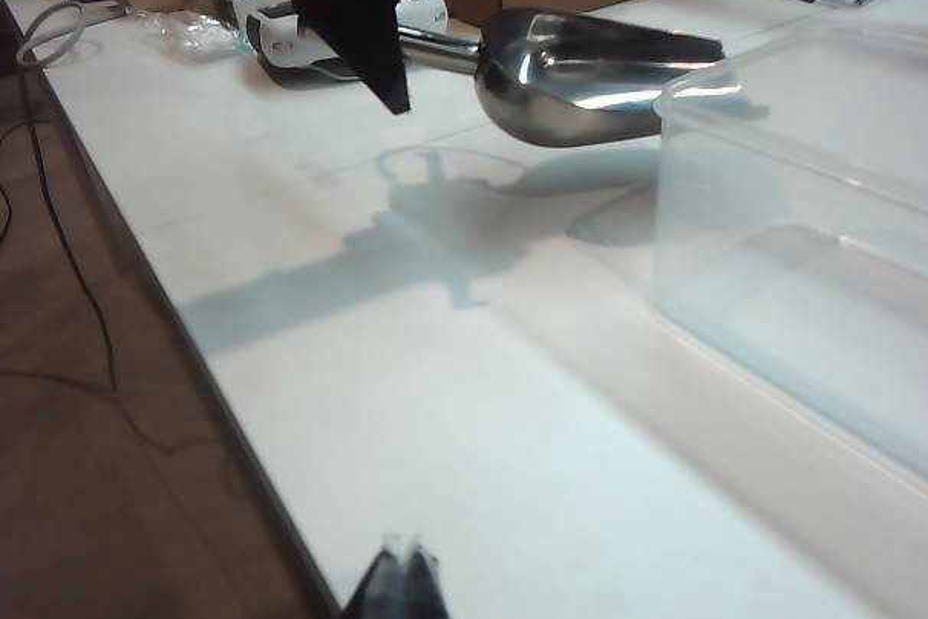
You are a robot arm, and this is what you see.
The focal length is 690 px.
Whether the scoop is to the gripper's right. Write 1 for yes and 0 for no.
1

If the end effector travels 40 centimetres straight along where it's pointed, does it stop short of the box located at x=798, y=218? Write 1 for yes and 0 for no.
0

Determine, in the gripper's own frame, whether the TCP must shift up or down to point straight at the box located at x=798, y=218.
down

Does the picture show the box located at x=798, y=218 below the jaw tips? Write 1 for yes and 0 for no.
0

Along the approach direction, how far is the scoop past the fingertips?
31.5 centimetres

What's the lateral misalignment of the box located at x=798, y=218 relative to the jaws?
13.5 centimetres right

